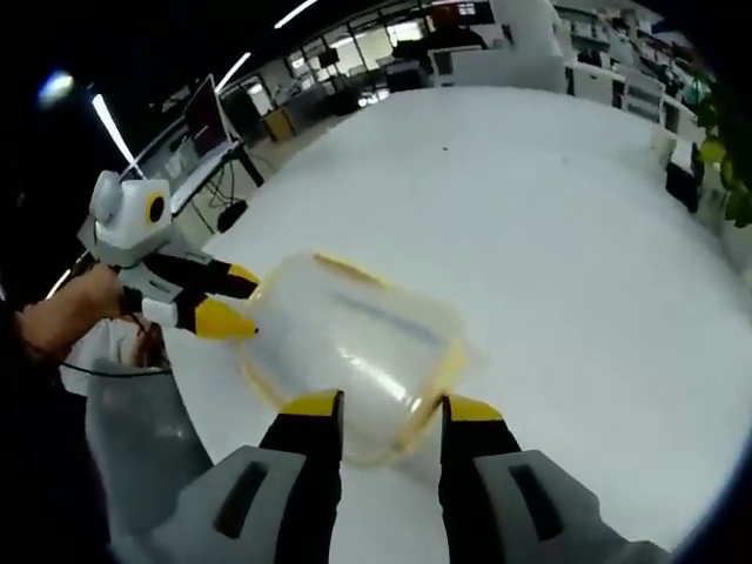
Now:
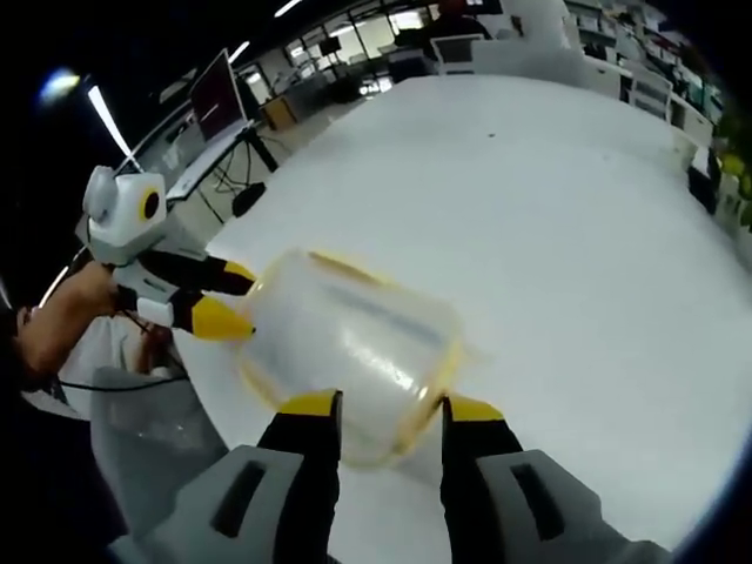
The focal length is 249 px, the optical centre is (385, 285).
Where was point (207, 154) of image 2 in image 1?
[200, 170]
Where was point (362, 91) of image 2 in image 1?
[361, 102]
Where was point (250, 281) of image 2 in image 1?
moved
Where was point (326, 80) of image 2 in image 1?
[325, 92]
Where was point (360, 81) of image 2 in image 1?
[358, 93]
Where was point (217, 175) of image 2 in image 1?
[210, 189]
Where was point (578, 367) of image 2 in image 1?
[483, 381]
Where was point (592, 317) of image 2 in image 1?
[508, 331]
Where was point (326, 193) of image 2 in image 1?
[291, 212]
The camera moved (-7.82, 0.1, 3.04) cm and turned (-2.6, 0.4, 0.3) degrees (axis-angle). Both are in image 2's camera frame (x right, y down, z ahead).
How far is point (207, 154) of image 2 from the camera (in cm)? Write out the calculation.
In image 1: (200, 170)
Lens distortion: too large to triangulate
Depth by eye ~ 50.6 cm
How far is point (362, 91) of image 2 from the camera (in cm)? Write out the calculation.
In image 1: (361, 102)
Lens distortion: too large to triangulate
Depth by eye ~ 350.8 cm
